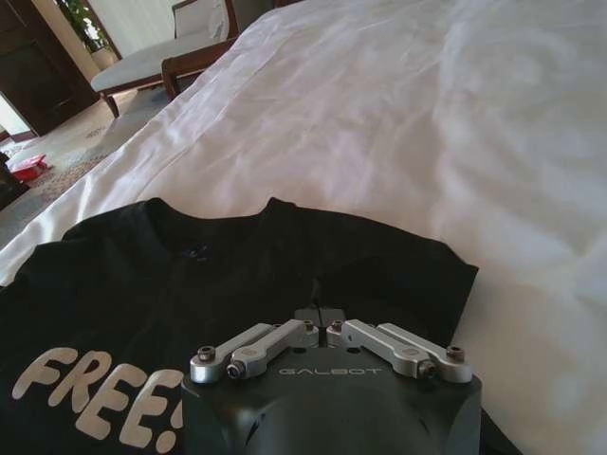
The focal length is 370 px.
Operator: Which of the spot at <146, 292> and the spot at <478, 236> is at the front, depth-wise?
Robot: The spot at <478, 236>
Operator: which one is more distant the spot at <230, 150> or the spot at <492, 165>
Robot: The spot at <230, 150>
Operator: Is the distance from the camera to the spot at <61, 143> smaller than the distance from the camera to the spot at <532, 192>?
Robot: No
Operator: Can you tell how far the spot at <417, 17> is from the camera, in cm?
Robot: Approximately 72.5 centimeters
